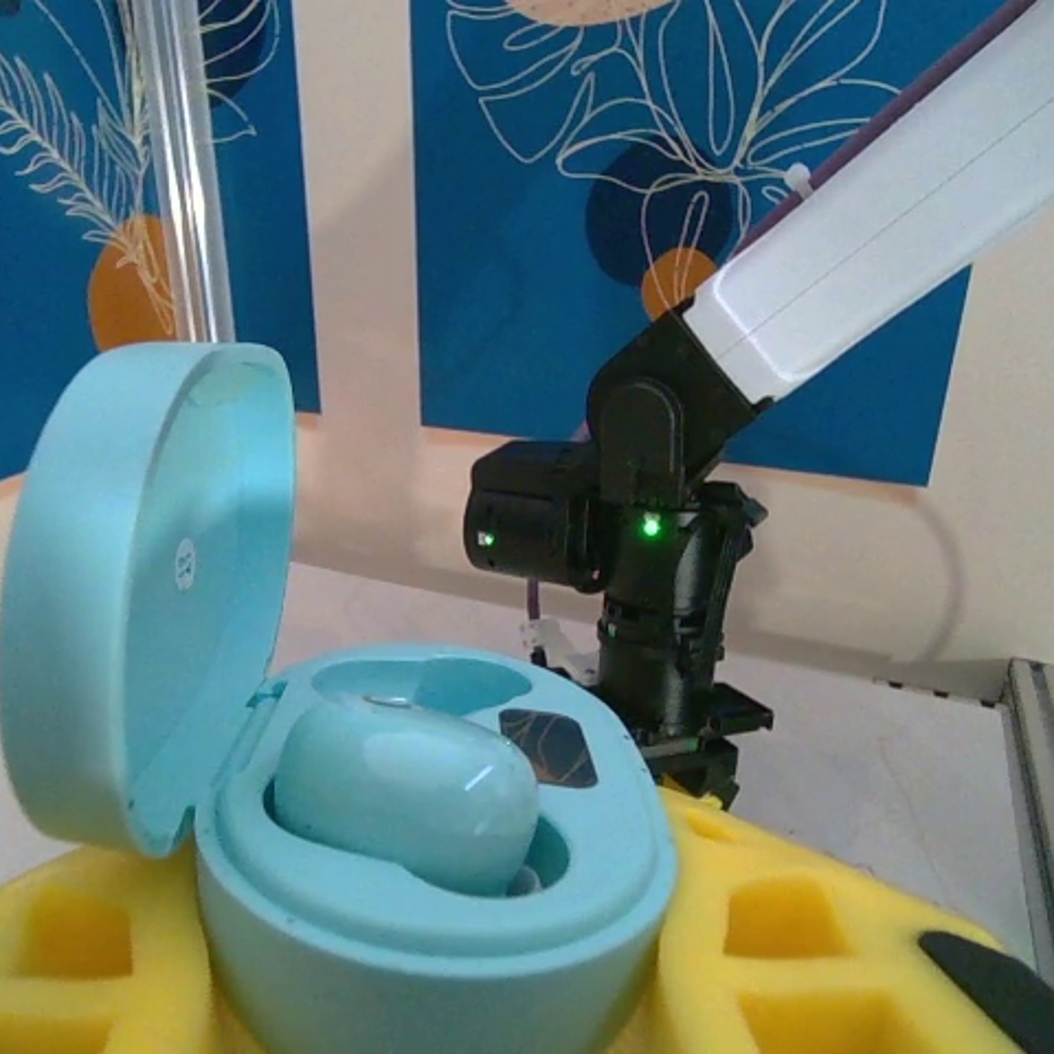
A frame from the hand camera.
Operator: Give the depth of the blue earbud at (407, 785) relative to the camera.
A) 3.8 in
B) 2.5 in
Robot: B)
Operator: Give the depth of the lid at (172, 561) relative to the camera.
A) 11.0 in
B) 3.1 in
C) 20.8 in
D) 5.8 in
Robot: B)
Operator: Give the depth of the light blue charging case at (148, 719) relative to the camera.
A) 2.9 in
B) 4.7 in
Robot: A)
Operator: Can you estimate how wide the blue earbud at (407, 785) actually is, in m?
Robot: 0.012 m
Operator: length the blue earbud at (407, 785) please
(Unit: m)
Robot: 0.021 m
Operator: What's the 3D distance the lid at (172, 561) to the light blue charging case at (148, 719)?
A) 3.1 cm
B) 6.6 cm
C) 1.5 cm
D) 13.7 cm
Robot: C)
